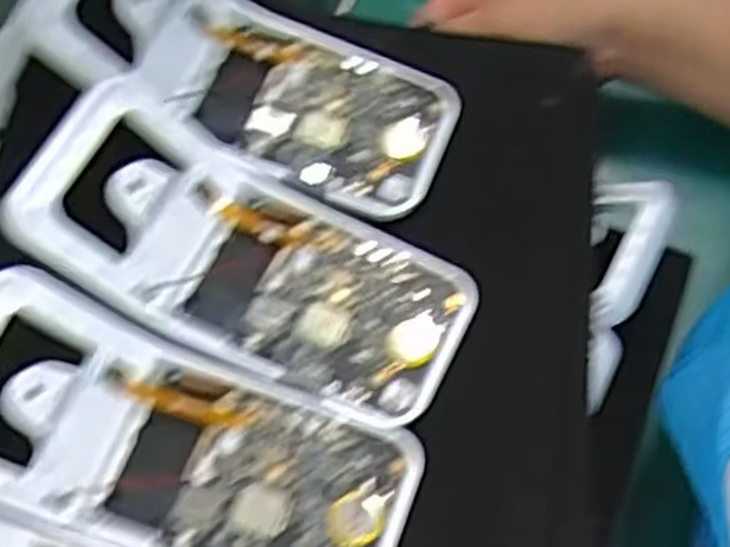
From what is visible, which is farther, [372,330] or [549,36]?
[549,36]

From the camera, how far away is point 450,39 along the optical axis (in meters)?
0.460

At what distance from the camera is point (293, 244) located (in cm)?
39.8

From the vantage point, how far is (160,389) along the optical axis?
1.212 ft

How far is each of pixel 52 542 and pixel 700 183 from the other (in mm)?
369

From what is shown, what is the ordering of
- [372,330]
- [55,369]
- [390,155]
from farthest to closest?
[390,155] > [372,330] > [55,369]

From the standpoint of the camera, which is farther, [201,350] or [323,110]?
[323,110]

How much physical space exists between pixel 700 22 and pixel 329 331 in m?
0.253

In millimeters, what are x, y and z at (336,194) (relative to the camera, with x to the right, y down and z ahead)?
(-11, -34, 409)

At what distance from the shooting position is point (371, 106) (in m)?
0.426

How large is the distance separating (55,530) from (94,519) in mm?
14

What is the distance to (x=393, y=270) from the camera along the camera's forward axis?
390 mm

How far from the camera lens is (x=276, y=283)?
0.389 metres

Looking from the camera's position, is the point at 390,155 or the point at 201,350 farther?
the point at 390,155

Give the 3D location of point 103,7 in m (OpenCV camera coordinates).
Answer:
(-0.103, -0.106, 0.396)

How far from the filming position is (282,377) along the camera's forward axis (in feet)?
1.225

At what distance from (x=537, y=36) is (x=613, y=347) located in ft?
0.543

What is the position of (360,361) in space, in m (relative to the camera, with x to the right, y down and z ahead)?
(-0.001, 0.036, 0.372)

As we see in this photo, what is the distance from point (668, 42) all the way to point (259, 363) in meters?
0.265

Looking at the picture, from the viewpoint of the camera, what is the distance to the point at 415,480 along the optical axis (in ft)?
1.164

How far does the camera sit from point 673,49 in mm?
463

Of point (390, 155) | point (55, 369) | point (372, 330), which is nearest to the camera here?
point (55, 369)

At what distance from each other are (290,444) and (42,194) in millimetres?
129
